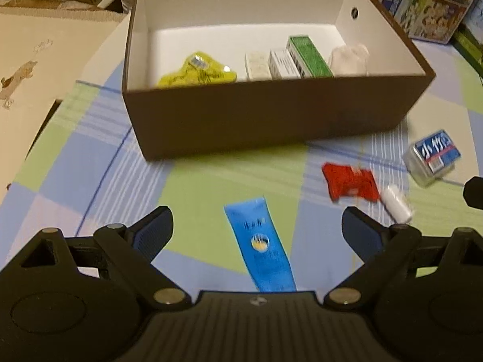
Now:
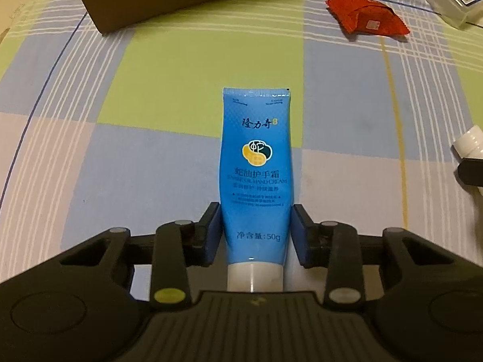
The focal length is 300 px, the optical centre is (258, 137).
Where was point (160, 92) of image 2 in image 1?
[193, 227]
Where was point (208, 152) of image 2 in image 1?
[224, 278]
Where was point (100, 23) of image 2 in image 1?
[146, 152]
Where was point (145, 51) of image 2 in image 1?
[182, 188]
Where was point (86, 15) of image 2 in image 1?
[130, 131]
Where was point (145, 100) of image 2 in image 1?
[182, 231]
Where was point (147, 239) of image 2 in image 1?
on the gripper
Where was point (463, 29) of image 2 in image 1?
[428, 186]
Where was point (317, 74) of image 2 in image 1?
[304, 230]
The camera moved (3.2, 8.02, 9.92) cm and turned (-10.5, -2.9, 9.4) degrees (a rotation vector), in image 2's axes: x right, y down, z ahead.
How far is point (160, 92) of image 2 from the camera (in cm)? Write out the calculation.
Same point in image 1: (193, 227)
Lens distortion: too large to triangulate
Depth ≈ 21.2 cm
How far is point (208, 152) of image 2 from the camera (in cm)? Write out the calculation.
Same point in image 1: (224, 278)
Lens distortion: too large to triangulate
Depth ≈ 19.1 cm
